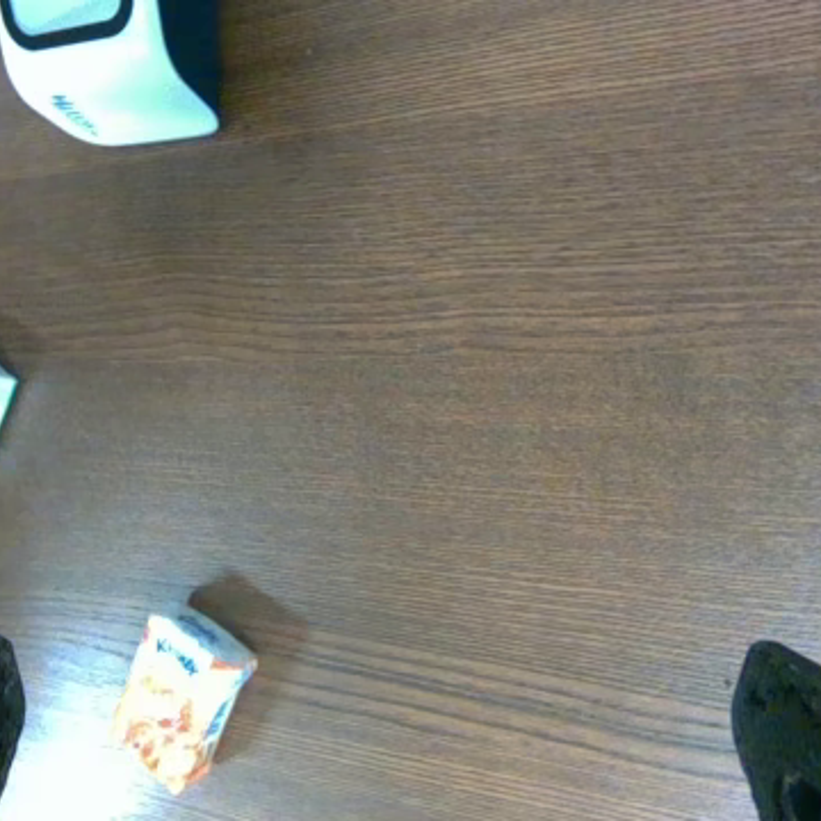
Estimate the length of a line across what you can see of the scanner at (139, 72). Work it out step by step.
Actual span ≈ 9.7 cm
Opposite edges: (7, 72), (220, 72)
Span in pixels = 220 - 7 = 213 px
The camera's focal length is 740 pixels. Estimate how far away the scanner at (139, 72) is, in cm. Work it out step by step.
Depth = focal length × actual span / span in pixels = 740 × 9.7 / 213 = 33.7 cm
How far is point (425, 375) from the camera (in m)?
0.333
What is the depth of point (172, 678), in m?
0.352
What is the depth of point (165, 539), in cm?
38.7
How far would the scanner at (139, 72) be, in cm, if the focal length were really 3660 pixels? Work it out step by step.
Depth = focal length × actual span / span in pixels = 3660 × 9.7 / 213 = 166.7 cm
